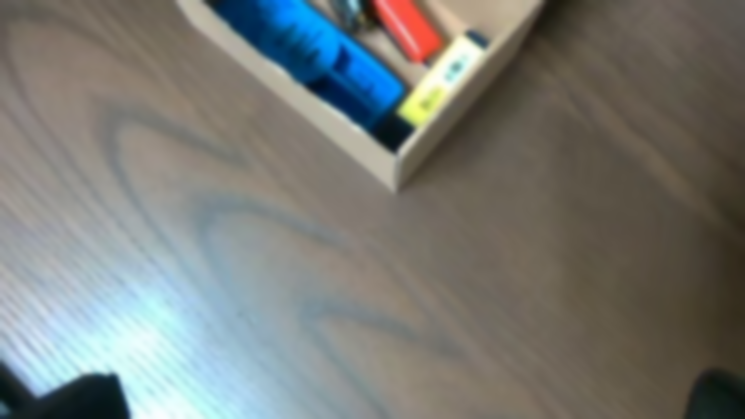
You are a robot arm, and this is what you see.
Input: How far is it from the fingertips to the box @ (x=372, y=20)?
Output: Around 35.5 cm.
